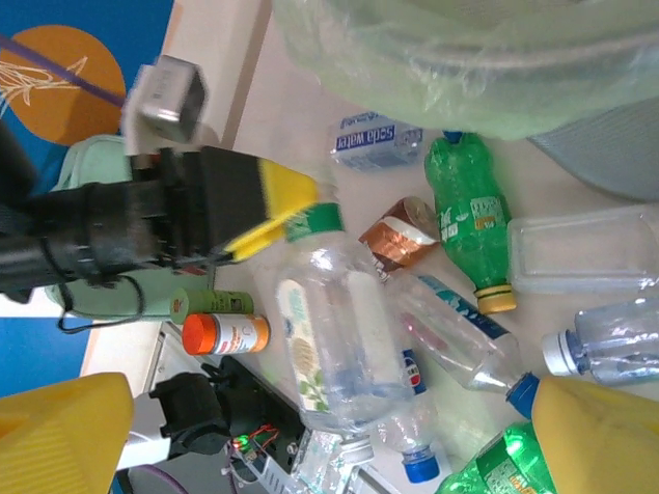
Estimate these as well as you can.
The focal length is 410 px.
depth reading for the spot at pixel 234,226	8.9 in
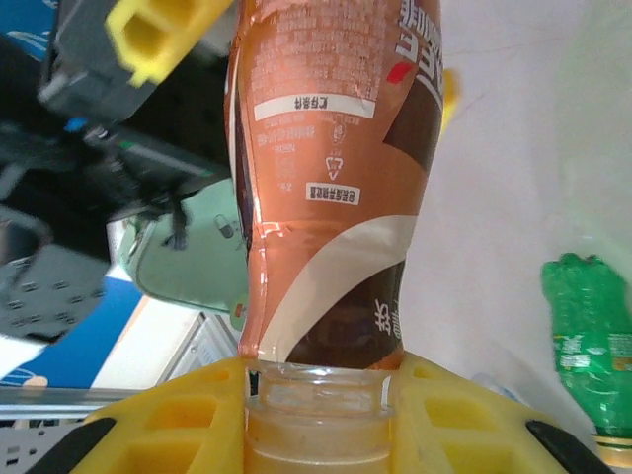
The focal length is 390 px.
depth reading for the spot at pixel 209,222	21.7 in
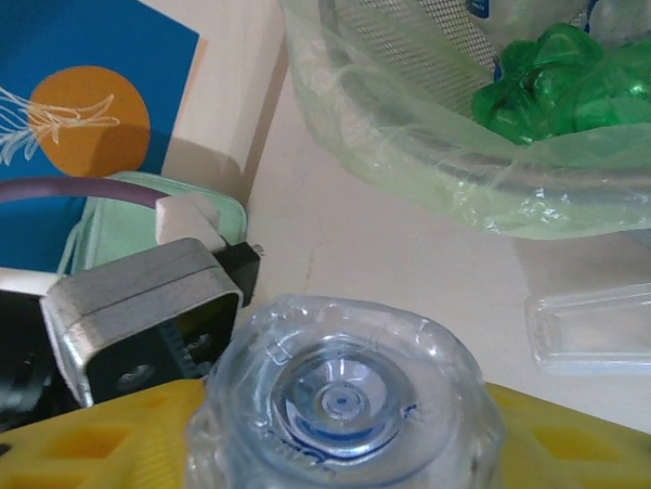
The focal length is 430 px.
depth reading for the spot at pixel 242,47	28.3 in
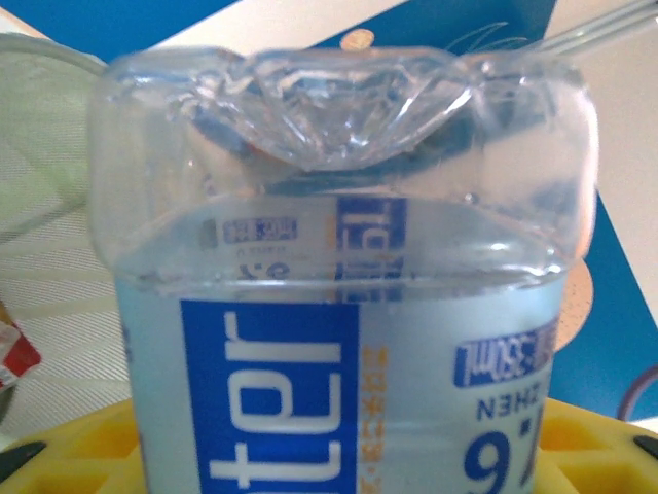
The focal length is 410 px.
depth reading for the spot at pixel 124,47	18.9 in
